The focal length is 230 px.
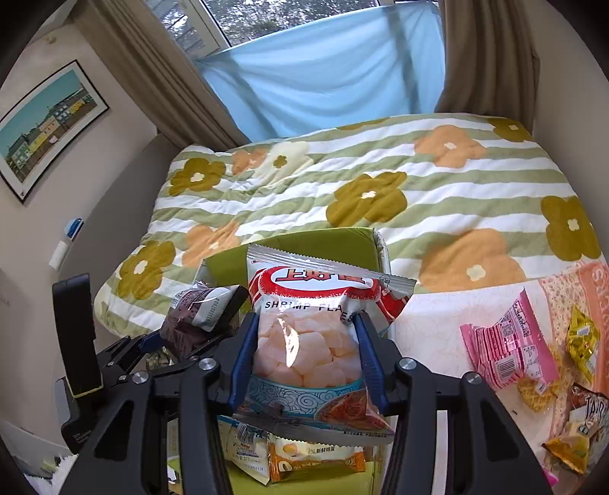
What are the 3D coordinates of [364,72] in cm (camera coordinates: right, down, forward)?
(32.8, -103.6, 96.1)

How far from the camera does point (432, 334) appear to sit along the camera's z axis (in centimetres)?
27.0

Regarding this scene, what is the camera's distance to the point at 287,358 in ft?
0.30

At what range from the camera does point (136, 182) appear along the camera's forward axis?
3.359 feet

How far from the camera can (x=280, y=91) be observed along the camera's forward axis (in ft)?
3.71

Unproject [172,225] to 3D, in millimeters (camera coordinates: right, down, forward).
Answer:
(-575, -148, 892)

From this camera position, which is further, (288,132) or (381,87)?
(288,132)

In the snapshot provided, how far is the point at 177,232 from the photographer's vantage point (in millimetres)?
862

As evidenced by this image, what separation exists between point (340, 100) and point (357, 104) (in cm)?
10.3

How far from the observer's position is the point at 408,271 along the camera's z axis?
0.51 meters

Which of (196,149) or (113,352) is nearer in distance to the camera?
(113,352)

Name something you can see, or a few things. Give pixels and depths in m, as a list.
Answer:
- shrimp chips bag [308, 335]: 0.097 m

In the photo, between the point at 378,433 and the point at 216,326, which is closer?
the point at 378,433

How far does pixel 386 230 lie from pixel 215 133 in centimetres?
125.5

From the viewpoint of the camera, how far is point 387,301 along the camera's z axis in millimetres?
131

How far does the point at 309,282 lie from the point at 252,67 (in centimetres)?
146.9

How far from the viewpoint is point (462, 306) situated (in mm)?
273

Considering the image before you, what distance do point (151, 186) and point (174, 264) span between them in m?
0.67
